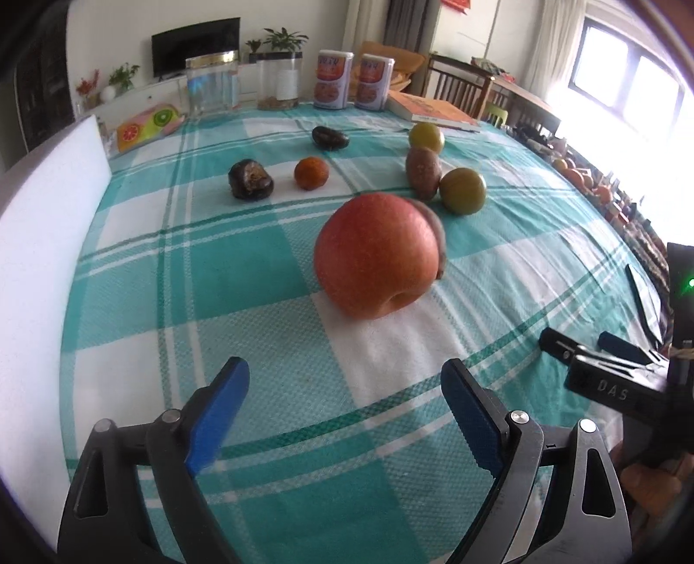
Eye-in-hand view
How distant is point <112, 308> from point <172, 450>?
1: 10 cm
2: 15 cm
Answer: 2
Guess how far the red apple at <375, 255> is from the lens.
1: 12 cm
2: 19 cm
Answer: 1
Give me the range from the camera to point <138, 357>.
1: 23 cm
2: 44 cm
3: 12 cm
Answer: 3
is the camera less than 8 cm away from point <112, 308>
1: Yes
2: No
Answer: 2
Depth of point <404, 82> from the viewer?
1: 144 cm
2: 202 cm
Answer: 1
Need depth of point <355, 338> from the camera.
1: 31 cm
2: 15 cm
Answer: 2
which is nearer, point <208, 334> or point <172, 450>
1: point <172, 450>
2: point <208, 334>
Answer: 1
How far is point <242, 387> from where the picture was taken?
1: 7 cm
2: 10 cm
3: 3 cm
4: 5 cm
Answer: 2
